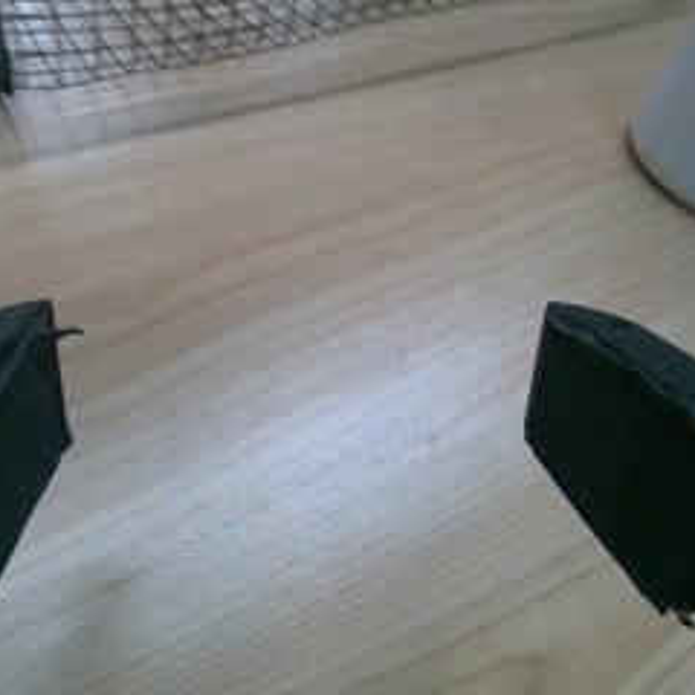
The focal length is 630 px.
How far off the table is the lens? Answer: It's 0.144 metres up.
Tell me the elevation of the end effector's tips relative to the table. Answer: The tips are 0.053 metres up.
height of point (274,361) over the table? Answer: It's 0.000 metres up.
